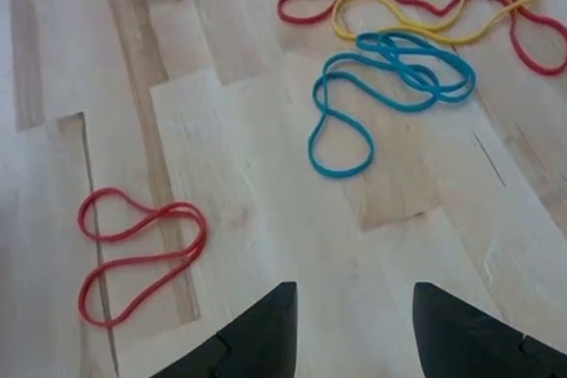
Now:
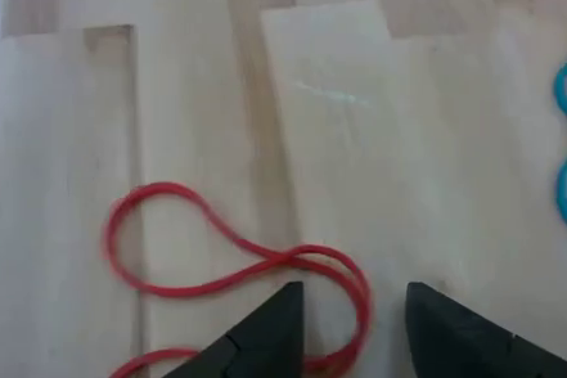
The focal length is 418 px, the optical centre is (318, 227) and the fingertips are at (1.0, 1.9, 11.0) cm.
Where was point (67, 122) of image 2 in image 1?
[54, 170]
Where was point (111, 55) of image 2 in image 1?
[73, 133]
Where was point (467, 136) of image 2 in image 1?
[261, 131]
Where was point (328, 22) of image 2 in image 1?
[186, 85]
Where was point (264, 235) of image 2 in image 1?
[155, 203]
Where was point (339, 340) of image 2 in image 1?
[192, 243]
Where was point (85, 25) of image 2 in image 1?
[57, 116]
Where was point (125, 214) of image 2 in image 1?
[88, 207]
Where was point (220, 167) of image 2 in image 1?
[132, 176]
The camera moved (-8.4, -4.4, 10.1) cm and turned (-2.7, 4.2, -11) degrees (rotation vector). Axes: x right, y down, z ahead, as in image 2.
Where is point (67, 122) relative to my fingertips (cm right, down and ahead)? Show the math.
Same point in image 1: (54, 170)
Lens distortion: small
Without the rotation = (54, 170) rotated by (2.7, -4.2, 11) degrees = (25, 91)
Shift in x = 25 − 67 = -42 px
Pixels from centre = 25 − 318 = -293 px
Depth = (focal length × move right − pixels from centre × move ahead) ÷ shift = (418 × (-8.4) − (-293) × 10.1) ÷ (-42) = (-3511.2 − (-2959.3)) ÷ (-42) = -551.9 ÷ (-42) = 13.1 cm
Right of the camera = (x − centre x) × depth ÷ focal length = (67 − 318) × 13.1 ÷ 418 = -7.9 cm
Down from the camera = (y − centre y) × depth ÷ focal length = (122 − 227) × 13.1 ÷ 418 = -3.3 cm
Offset = (right, down, depth) − fingertips = (-7.9, -3.3, 13.1) − (1.0, 1.9, 11.0) = (-8.9, -5.2, 2.1) cm
Between the fingers? no
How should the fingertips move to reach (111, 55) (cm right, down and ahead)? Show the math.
Same point in image 1: (73, 133)
Lens distortion: small
Without the rotation = (73, 133) rotated by (2.7, -4.2, 11) degrees = (52, 56)
Shift in x = 52 − 111 = -59 px
Pixels from centre = 52 − 318 = -266 px
Depth = (focal length × move right − pixels from centre × move ahead) ÷ shift = (418 × (-8.4) − (-266) × 10.1) ÷ (-59) = (-3511.2 − (-2686.6)) ÷ (-59) = -824.6 ÷ (-59) = 14.0 cm
Right of the camera = (x − centre x) × depth ÷ focal length = (111 − 318) × 14.0 ÷ 418 = -6.9 cm
Down from the camera = (y − centre y) × depth ÷ focal length = (55 − 227) × 14.0 ÷ 418 = -5.8 cm
Offset = (right, down, depth) − fingertips = (-6.9, -5.8, 14.0) − (1.0, 1.9, 11.0) = (-7.9, -7.7, 3.0) cm
Between the fingers? no
